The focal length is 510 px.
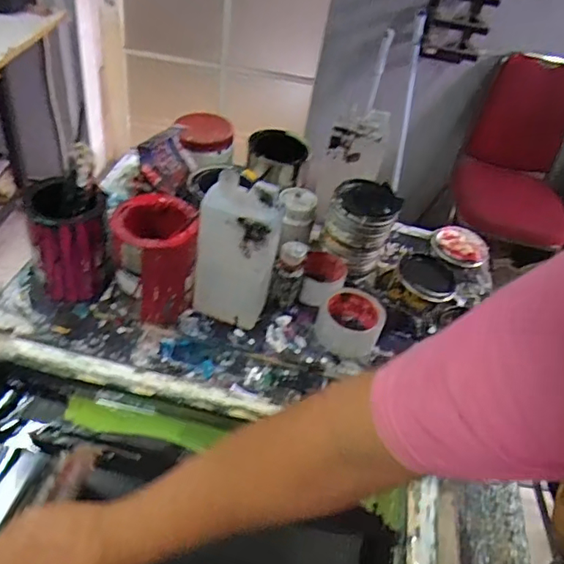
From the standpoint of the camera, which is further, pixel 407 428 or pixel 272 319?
pixel 272 319

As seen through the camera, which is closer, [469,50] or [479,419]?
[479,419]

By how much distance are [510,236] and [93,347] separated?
1.829 m

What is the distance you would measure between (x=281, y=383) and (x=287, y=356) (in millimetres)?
41

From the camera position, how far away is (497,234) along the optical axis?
2.058m

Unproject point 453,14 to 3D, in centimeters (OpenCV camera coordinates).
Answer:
(59.0, -92.4, 177.1)

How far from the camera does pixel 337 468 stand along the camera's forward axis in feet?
1.187

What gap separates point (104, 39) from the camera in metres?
2.089

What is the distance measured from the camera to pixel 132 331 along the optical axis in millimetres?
716

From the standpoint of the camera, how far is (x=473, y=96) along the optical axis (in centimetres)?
209.9

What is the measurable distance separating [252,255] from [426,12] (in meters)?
1.622

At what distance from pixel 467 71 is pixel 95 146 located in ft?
5.193

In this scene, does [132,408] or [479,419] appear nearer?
[479,419]

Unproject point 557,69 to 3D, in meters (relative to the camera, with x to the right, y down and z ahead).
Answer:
(1.113, -0.858, 2.078)

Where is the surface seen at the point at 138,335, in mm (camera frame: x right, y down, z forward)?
(-200, 75, 714)

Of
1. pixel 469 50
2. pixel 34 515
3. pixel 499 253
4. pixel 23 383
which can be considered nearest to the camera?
pixel 34 515

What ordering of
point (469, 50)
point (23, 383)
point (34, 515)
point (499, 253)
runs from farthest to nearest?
point (499, 253), point (469, 50), point (23, 383), point (34, 515)

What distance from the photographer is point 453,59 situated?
6.171 feet

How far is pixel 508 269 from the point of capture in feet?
6.936

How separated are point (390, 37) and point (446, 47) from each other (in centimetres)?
22.7

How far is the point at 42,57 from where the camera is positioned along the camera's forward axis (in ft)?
6.006

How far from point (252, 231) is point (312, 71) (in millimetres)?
1657

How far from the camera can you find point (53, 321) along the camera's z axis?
0.715 m
